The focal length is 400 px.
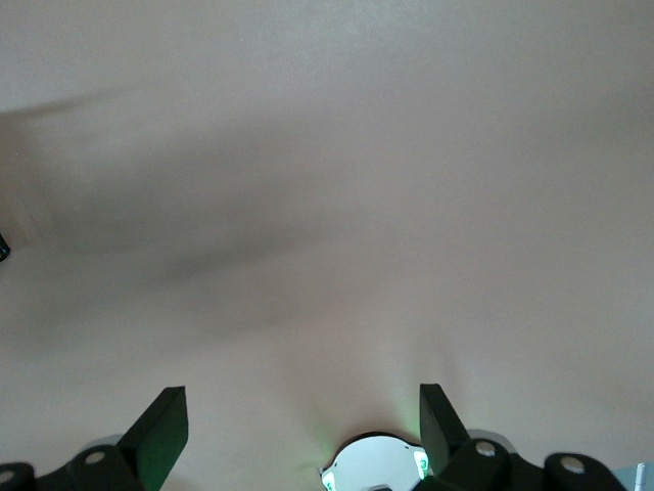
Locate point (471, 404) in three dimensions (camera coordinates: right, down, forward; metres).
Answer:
(0.235, 0.261, 0.651)

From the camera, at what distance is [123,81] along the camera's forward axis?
420mm

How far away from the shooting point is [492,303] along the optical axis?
573 millimetres

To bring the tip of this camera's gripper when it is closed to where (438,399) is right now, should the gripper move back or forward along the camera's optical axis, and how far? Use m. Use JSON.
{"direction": "back", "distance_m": 0.032}

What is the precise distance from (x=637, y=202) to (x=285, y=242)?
47.2cm

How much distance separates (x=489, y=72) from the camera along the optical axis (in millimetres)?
444

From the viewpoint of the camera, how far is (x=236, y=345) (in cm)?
56.8

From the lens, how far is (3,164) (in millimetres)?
444

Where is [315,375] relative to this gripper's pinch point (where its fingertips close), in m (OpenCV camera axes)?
(-0.011, 0.136, 0.438)

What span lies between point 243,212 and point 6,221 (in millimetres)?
283

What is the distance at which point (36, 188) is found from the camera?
45.8cm

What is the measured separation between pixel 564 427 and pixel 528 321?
0.256m

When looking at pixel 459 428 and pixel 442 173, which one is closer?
pixel 459 428

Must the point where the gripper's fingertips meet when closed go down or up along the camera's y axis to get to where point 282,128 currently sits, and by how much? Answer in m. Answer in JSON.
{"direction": "up", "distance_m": 0.195}

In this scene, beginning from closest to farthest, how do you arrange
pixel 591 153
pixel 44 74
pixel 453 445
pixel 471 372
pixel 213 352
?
pixel 453 445 → pixel 44 74 → pixel 591 153 → pixel 213 352 → pixel 471 372

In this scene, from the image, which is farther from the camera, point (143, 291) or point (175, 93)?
point (143, 291)

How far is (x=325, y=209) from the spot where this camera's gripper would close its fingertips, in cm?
34.8

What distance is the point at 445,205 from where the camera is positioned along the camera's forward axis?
505 millimetres

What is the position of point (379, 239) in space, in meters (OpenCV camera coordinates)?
(0.065, -0.009, 0.518)

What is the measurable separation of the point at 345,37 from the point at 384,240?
0.799 feet

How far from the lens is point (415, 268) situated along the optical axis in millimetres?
539

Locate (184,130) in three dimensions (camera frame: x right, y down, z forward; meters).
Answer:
(-0.164, -0.132, 0.445)

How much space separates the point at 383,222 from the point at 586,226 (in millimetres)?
281

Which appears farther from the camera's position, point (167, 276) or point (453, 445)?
point (167, 276)

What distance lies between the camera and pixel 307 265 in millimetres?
525

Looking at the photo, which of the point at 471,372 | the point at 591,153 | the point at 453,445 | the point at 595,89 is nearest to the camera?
the point at 453,445

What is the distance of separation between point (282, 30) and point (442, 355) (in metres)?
0.492
